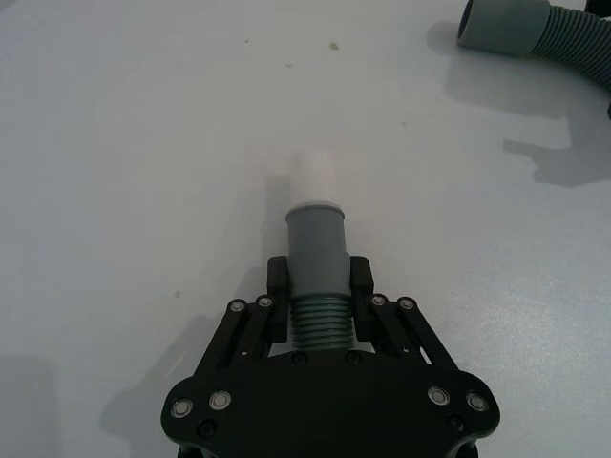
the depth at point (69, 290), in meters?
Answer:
about 0.167m
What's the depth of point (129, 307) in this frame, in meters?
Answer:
about 0.168m
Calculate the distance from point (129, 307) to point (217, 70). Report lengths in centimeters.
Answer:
about 13.4cm
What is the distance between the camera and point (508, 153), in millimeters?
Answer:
about 206mm
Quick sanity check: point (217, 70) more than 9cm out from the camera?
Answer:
yes
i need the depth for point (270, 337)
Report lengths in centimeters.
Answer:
about 14.0cm
